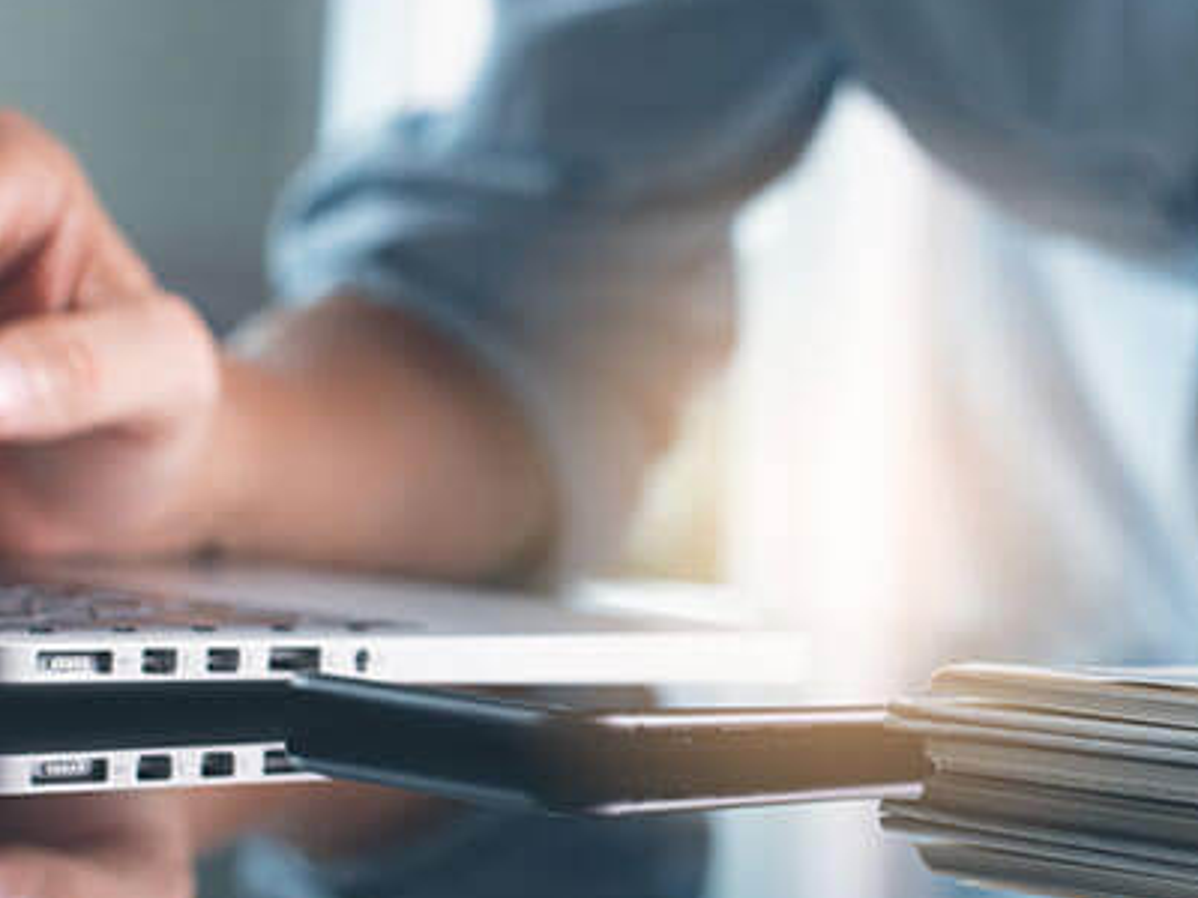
1. how about the smartphone, is it farther than 50 inches from the camera
True or false?
false
2. For this image, determine the depth of the spot at pixel (606,785).
23.3 inches
3. Estimate depth: the spot at pixel (1076,695).
21.3 inches
4. The spot at pixel (759,764) — depth?
23.9 inches
5. Determine whether the spot at pixel (1112,809) is located at a distance greater than 40 inches from the camera. True or false?
false
6. Length of the straight line joining the smartphone at (594,749) and the spot at pixel (759,764)?
1.6 inches
